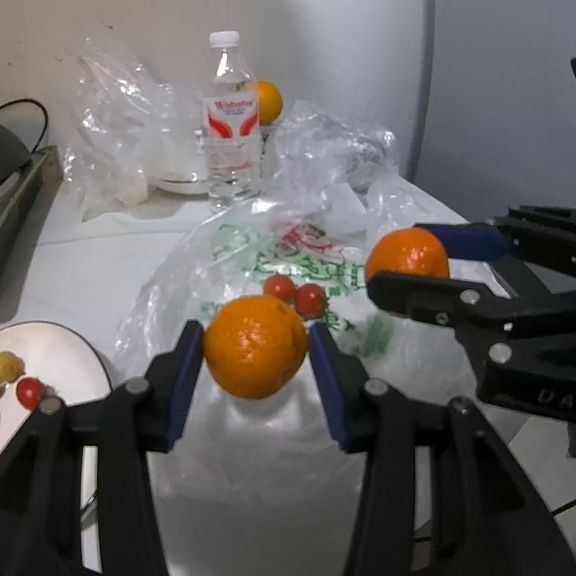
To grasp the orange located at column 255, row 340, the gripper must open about 4.1 centimeters.
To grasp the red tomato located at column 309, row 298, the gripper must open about 2.7 centimeters.
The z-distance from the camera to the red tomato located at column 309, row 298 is 23.6 centimeters.
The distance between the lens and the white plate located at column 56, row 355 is 19.1 centimeters.
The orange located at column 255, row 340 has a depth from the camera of 10.5 centimeters.
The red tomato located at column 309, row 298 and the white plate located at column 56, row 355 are 21.1 centimeters apart.
